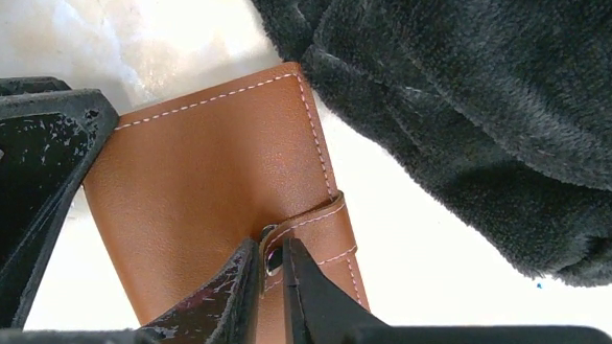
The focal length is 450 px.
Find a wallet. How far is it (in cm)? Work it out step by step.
Location: (211, 174)
Opposite edges: (109, 253), (334, 182)
Apparent size = sqrt((334 - 109)**2 + (253 - 182)**2) = 236 px
Actual size ~ 7.8 cm
Depth = focal length * actual size / apparent size = 450 * 7.8 / 236 = 14.9 cm
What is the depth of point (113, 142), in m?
0.138
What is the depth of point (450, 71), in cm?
10.4
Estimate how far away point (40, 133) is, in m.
0.107
